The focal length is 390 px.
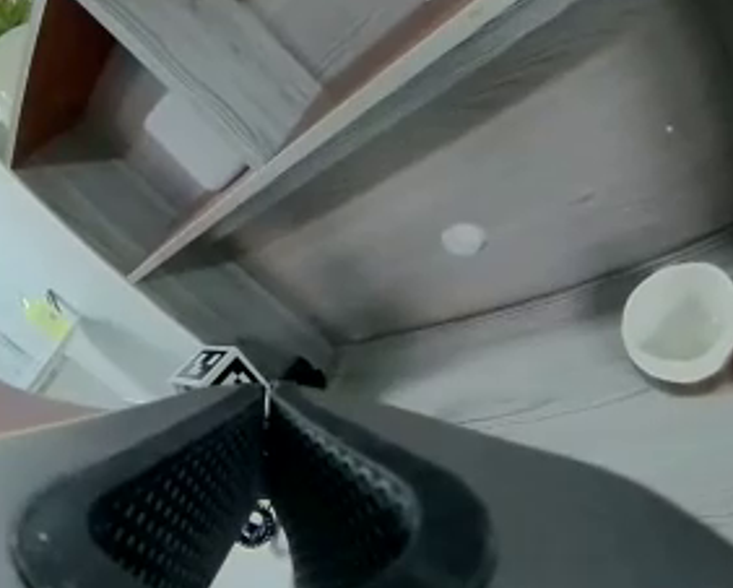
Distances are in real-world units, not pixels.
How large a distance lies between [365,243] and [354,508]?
40.6cm

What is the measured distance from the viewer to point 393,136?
0.354m

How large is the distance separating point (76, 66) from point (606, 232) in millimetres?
576

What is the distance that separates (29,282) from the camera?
4.259ft

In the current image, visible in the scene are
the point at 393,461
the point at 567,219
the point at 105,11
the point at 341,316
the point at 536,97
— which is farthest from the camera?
the point at 341,316

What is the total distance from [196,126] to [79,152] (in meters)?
0.279

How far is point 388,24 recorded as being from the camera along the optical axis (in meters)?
0.269

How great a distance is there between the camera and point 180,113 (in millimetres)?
268

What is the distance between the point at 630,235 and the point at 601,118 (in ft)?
0.454

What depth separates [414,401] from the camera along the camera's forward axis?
505mm

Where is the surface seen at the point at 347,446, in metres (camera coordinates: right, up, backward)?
(-0.003, -0.033, -0.086)

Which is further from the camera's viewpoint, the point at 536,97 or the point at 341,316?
the point at 341,316

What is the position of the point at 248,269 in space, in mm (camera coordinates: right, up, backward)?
(-176, 34, -574)

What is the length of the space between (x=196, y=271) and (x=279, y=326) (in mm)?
157

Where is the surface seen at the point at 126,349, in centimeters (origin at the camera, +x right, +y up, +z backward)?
(-93.5, -26.2, -140.2)

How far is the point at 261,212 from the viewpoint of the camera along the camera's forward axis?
46.9cm

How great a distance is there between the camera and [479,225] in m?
0.418

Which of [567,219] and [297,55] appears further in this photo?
[567,219]

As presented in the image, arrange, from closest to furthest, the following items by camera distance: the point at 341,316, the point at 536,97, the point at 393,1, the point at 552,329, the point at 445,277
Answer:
the point at 393,1 → the point at 536,97 → the point at 552,329 → the point at 445,277 → the point at 341,316

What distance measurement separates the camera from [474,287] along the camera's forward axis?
0.492 meters

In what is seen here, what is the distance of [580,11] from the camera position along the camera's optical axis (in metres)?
0.234

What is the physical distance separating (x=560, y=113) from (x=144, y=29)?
33.1 centimetres

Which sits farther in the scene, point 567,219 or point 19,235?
point 19,235
